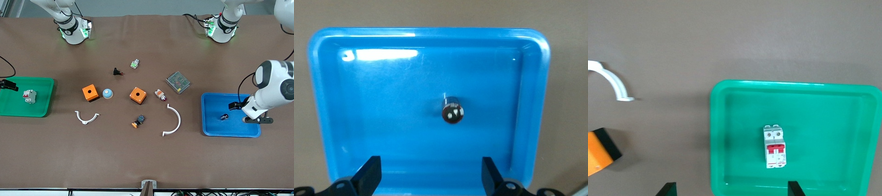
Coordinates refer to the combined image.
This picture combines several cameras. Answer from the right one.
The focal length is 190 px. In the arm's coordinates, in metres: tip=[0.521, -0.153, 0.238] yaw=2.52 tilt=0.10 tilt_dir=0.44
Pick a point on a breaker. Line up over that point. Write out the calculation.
Breaker: at (774, 153)
Going straight down, the gripper lands at: (744, 121)
Offset right in the picture: about 0.058 m
Offset up in the picture: about -0.046 m
Picture right, in the arm's axes = (cos(yaw), sin(yaw)) = (cos(2.52), sin(2.52)) = (-0.813, 0.582)
Picture up, in the arm's axes = (-sin(yaw), cos(yaw)) = (-0.582, -0.813)
Move = offset right * picture right + offset up * picture up = 0.058 * (-0.813, 0.582) + (-0.046) * (-0.582, -0.813) = (-0.020, 0.071) m
New position = tip + move = (0.521, -0.153) + (-0.020, 0.071) = (0.501, -0.082) m
Length of the move = sqrt((-0.020)^2 + 0.071^2) = 0.074 m
Lined up to begin with (within 0.02 m)? 0.074 >= 0.02, so no
